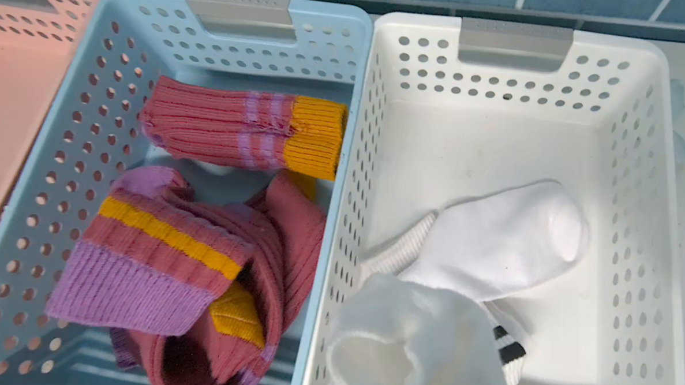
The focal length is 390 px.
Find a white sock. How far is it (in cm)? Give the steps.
Location: (502, 242)
Endpoints: (478, 199), (506, 295)
Span in pixels = √((506 - 478)² + (295 - 199)²) = 100 px
Physical span ≈ 7.7 cm
Depth = focal length · physical span / span in pixels = 390 · 7.7 / 100 = 30.0 cm
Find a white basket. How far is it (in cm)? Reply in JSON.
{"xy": [498, 104], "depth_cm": 34.9}
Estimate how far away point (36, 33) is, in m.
0.363
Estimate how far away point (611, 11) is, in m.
0.359
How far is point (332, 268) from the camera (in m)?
0.243
